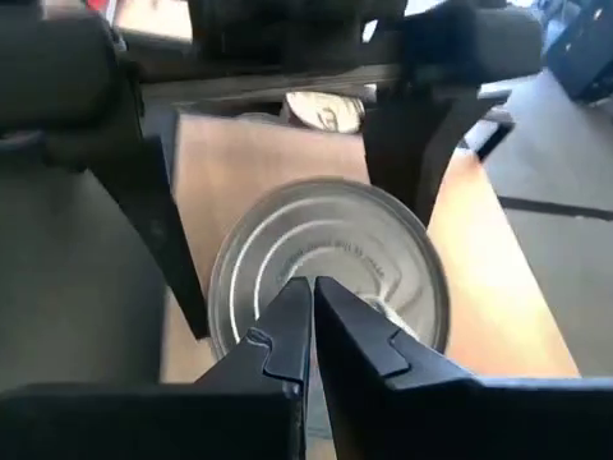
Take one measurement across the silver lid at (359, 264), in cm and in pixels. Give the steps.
Real size ≈ 8.0 cm
Opposite edges: (213, 270), (439, 262)
Size in pixels = √((439 - 213)² + (270 - 262)²) = 226 px
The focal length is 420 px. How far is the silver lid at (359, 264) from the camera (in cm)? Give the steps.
Depth = focal length · real size / size in pixels = 420 · 8.0 / 226 = 14.9 cm
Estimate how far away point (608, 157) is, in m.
2.32
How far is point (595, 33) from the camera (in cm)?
233.1
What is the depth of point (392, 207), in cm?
15.2
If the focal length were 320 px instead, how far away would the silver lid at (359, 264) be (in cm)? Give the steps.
Depth = focal length · real size / size in pixels = 320 · 8.0 / 226 = 11.3 cm
